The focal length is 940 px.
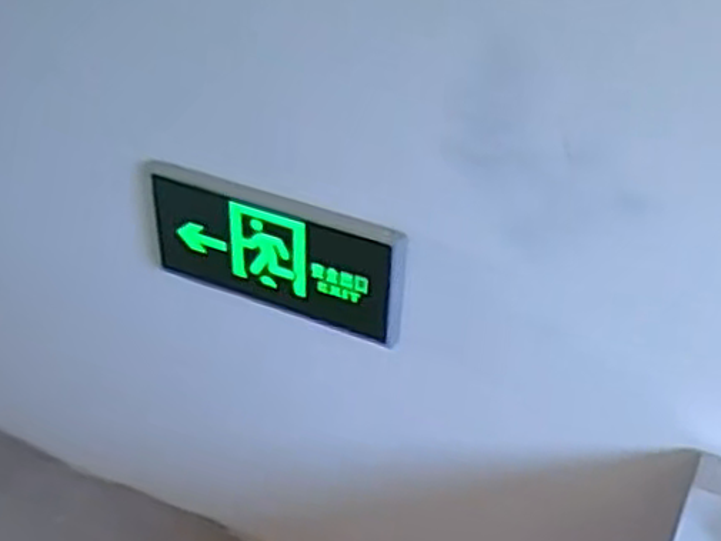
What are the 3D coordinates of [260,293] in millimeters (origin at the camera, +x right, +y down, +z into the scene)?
(-119, 28, 1136)

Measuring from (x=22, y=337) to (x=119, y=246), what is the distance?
307 millimetres

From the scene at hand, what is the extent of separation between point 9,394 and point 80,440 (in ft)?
0.66

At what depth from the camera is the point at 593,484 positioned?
1.33 meters

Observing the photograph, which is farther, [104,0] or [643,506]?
[104,0]

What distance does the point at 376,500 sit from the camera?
1.39 meters

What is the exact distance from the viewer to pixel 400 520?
4.473 ft

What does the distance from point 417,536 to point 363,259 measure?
51.3cm

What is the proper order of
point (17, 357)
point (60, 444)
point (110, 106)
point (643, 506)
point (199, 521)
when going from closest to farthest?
point (643, 506), point (199, 521), point (60, 444), point (17, 357), point (110, 106)

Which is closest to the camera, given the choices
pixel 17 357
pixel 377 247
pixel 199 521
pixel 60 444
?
pixel 377 247

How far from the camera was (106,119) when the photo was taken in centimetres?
202.1

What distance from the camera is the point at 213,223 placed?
43.76 inches

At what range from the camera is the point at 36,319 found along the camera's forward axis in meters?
1.91

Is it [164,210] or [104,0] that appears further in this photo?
[104,0]

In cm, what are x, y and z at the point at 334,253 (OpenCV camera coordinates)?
(-2.8, -1.8, 105.5)

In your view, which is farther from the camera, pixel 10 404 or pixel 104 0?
pixel 104 0

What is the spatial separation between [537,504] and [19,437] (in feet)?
2.94

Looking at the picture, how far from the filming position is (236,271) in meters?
1.12

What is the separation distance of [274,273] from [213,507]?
1.744 feet

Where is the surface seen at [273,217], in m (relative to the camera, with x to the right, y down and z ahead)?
(-0.097, -0.058, 1.065)

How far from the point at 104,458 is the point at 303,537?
1.385ft

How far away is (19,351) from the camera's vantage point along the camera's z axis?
1858 millimetres

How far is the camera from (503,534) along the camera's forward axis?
1346mm
